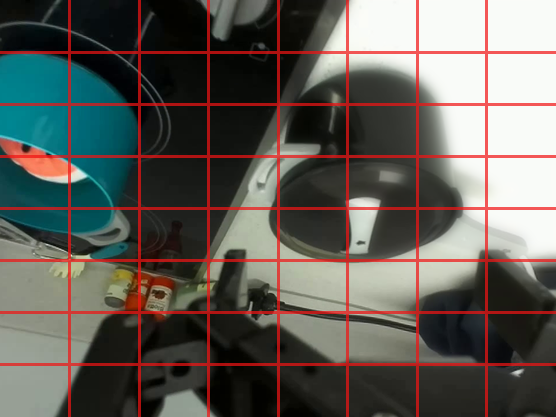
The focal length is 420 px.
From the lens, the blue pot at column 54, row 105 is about 10.2 in away.
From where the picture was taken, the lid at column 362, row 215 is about 9.8 in away.
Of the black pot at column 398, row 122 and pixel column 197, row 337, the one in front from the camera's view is pixel column 197, row 337.
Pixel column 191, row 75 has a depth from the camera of 11.5 in.
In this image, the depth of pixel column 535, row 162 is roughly 13.1 in.
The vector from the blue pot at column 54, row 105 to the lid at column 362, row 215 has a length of 7.7 in.
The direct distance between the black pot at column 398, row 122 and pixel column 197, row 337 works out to 6.9 in.
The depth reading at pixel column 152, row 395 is 4.2 in.
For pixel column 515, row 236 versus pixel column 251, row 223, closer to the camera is pixel column 515, row 236.
